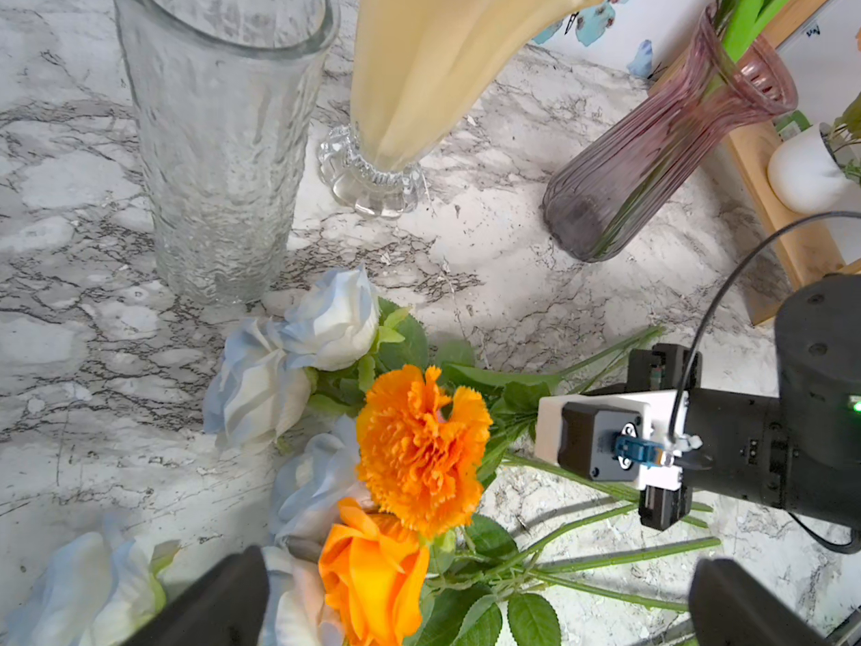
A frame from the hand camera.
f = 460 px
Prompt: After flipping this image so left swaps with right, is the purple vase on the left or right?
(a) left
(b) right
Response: (a) left

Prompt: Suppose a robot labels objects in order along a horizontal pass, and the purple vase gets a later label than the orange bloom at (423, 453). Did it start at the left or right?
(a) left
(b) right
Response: (a) left

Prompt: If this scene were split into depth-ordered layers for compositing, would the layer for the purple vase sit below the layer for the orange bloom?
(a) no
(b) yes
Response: (b) yes

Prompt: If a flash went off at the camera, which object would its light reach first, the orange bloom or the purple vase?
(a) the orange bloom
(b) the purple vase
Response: (a) the orange bloom

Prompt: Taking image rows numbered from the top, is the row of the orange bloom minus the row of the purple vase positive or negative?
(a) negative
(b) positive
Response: (b) positive

